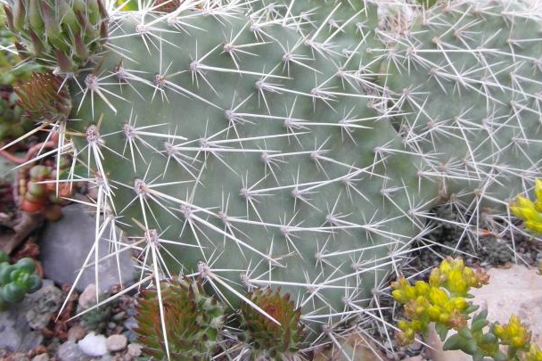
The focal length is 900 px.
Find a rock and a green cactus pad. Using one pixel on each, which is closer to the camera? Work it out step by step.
Rock: at (75, 251), depth ≈ 32.7 cm
Green cactus pad: at (255, 135), depth ≈ 26.3 cm
Compare the depths: 26.3 < 32.7
Answer: green cactus pad
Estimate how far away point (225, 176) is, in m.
0.257
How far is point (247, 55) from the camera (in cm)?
26.3
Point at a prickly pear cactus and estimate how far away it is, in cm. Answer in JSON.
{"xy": [484, 96], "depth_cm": 31.2}
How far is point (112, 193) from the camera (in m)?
0.237
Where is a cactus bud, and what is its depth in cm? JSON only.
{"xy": [54, 11], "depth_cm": 22.5}
